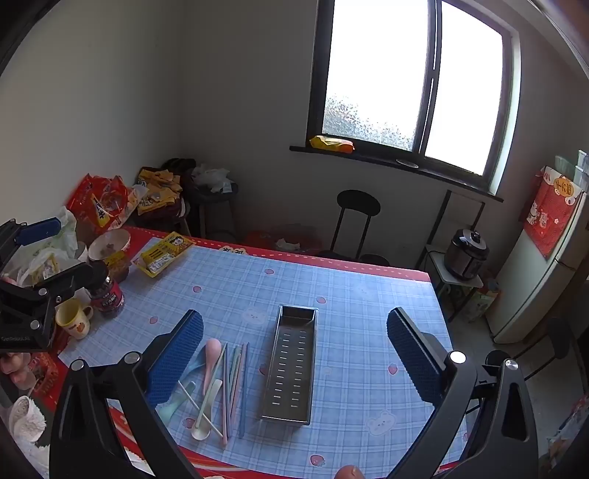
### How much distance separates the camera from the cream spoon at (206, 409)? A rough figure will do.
335 millimetres

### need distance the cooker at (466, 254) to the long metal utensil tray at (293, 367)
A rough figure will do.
1195 millimetres

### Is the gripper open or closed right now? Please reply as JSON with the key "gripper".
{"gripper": "open"}

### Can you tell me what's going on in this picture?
A robot gripper is held over a table with a blue checked cloth, on which there are a metal tray, spoons and chopsticks, in a room with a large window, stools and a fridge.

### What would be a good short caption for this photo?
A robot gripper reaches over a dining table set with utensils and a metal tray.

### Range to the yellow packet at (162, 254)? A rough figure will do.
640 millimetres

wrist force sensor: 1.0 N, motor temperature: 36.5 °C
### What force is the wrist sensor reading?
The wrist force sensor reads 1.0 N.

